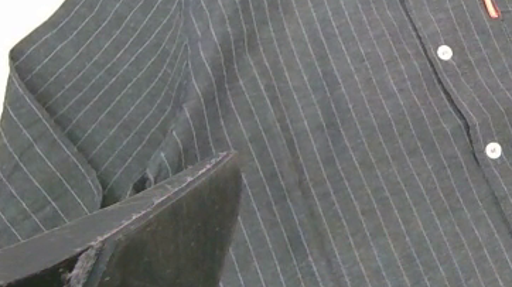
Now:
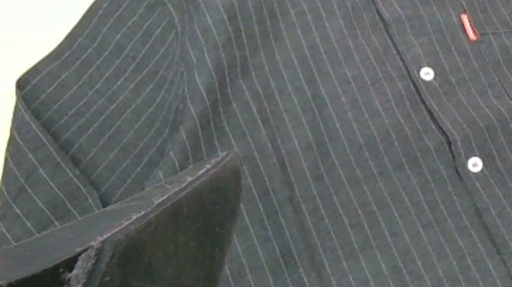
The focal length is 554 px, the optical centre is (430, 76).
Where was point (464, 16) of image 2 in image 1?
out of view
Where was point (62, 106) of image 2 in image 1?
[59, 79]
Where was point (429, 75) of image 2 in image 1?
[446, 54]
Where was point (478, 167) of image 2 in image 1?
[497, 153]
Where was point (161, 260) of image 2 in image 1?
on the gripper
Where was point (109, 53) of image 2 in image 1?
[108, 22]
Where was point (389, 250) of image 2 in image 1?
[402, 239]
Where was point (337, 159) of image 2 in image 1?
[349, 141]
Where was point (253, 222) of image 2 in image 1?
[260, 206]
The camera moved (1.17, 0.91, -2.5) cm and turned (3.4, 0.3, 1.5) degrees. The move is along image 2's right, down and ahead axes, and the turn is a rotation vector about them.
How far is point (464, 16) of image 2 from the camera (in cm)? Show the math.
Match in image 1: out of view, so can't triangulate
Depth by eye ~ 48.3 cm
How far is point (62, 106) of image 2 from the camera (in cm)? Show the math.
Match in image 1: (59, 79)
Lens distortion: too large to triangulate
Depth by eye ~ 39.8 cm
